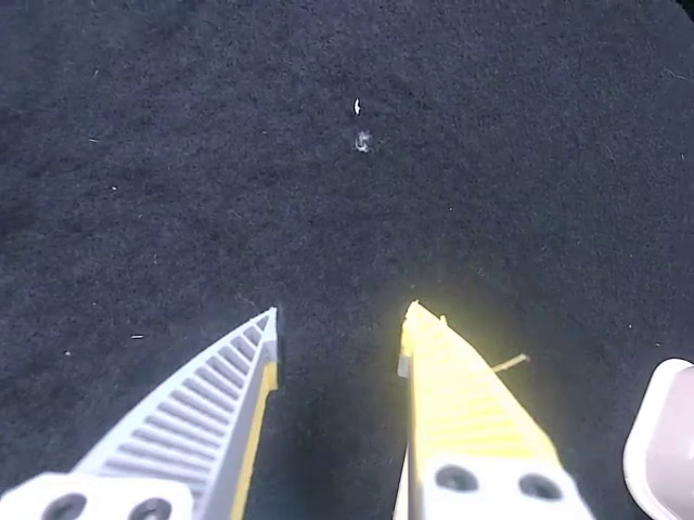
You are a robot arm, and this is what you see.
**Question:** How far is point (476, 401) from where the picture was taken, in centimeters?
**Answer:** 9.7 centimeters.

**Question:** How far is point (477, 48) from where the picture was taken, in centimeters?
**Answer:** 24.6 centimeters.

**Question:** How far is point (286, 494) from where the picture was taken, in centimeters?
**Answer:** 15.7 centimeters.

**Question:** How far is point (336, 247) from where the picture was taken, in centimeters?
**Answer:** 18.8 centimeters.

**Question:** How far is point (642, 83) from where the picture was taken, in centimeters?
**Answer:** 28.4 centimeters.

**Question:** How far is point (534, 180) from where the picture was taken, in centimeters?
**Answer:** 23.2 centimeters.

